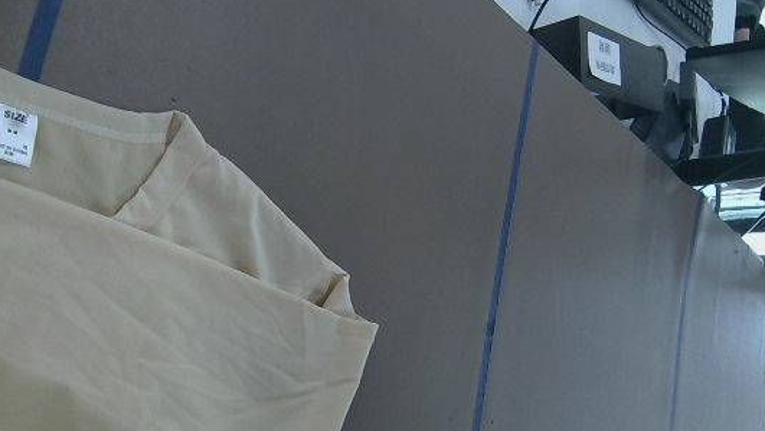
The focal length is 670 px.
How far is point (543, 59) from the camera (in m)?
0.624
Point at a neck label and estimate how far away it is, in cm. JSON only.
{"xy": [13, 133], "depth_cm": 30.7}
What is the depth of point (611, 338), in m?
0.710
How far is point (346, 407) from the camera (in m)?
0.420
